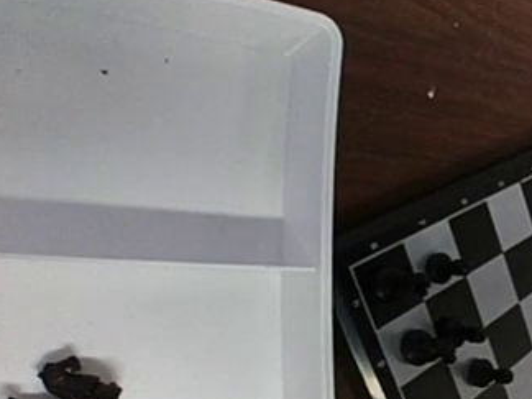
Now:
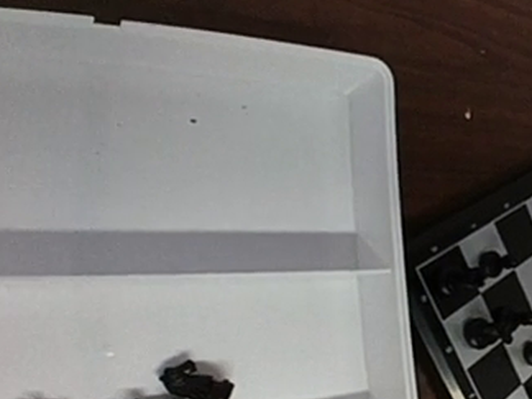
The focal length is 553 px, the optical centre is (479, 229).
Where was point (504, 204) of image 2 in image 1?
[462, 200]
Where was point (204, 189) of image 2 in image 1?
[107, 154]
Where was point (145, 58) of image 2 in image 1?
out of view
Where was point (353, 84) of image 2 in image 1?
[296, 44]
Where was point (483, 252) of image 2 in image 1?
[431, 253]
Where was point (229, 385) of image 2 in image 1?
[116, 389]
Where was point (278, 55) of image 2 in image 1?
[206, 0]
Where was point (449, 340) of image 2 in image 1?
[382, 353]
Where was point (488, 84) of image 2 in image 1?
[458, 62]
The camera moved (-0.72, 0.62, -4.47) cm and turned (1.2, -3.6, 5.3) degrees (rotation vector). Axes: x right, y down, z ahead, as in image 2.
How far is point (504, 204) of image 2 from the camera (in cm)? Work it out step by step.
Match in image 1: (462, 200)
Lens distortion: small
Without the rotation = (462, 200) rotated by (-1.2, 3.6, -5.3) degrees = (495, 212)
Disparity in x = 495 − 504 = -9 px, too small to triangulate
Depth ≈ 34.1 cm
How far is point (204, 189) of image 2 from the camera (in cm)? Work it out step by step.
Match in image 1: (107, 154)
Lens distortion: too large to triangulate
Depth ≈ 23.5 cm
